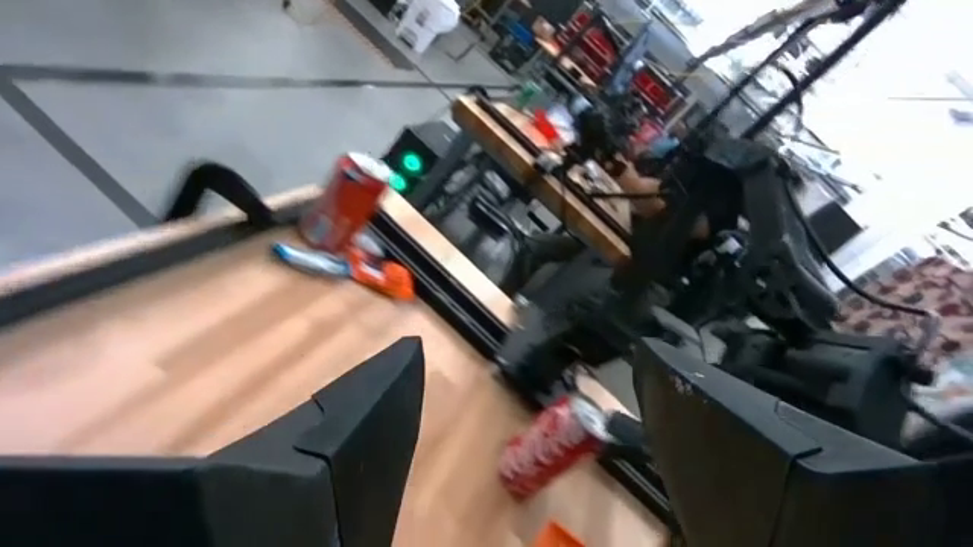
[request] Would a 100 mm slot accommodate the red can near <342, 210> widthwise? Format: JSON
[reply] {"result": true}
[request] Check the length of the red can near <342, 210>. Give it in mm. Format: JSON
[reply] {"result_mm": 126}
